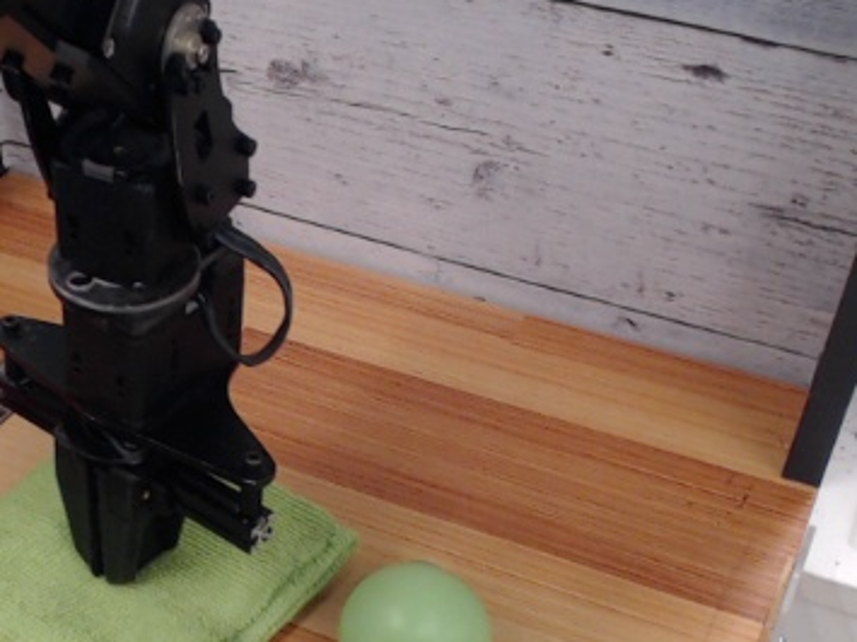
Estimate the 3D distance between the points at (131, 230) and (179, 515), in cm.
11.4
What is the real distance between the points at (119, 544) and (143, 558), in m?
0.008
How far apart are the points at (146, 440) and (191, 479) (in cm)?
2.1
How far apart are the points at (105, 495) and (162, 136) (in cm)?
12.2
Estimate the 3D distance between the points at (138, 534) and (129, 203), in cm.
10.7
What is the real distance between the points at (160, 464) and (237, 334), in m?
0.044
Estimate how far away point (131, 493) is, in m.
0.414
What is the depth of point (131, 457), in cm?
42.1
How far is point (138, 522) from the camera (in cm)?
42.0
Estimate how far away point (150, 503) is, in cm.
41.5
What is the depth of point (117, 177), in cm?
35.1
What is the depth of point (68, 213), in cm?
36.6
